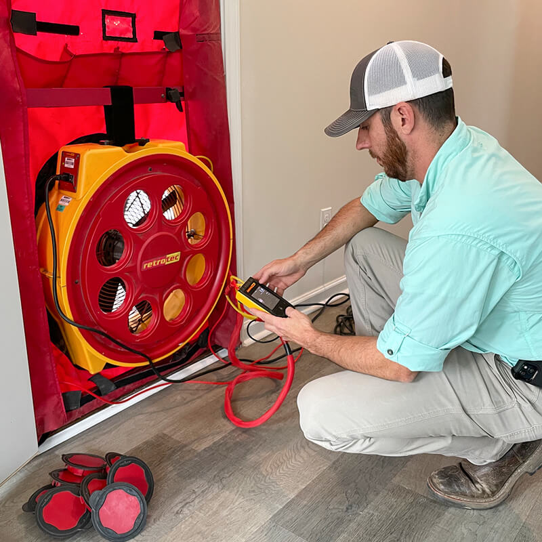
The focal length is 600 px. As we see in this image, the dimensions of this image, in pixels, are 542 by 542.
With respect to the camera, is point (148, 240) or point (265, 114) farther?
point (265, 114)

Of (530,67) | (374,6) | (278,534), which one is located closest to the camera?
(278,534)

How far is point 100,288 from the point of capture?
172cm

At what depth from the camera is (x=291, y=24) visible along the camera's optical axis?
7.32 ft

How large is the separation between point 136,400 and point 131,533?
0.60m

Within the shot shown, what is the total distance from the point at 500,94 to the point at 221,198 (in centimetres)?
279

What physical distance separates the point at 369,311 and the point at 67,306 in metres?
0.86

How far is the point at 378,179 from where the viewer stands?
1.89m

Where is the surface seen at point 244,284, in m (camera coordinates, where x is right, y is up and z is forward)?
(-0.07, -0.04, 1.65)

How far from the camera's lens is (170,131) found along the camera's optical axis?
2.04 metres

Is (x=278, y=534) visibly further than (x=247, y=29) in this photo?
No

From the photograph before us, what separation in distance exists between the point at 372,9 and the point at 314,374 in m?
1.62

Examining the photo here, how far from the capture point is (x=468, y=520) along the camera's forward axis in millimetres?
1464

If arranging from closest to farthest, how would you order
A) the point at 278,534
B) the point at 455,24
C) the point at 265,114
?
1. the point at 278,534
2. the point at 265,114
3. the point at 455,24

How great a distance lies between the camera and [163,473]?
1.61 m

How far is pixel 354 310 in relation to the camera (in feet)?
5.99

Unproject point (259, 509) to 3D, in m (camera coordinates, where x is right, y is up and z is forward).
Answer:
(-0.03, -0.59, 1.49)

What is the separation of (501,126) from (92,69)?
10.8ft

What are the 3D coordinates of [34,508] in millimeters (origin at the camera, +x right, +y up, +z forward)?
(-568, -569, 1446)

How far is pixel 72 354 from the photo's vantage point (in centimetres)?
179

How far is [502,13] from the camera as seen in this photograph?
3.76 meters

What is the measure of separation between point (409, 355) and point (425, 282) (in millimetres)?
162
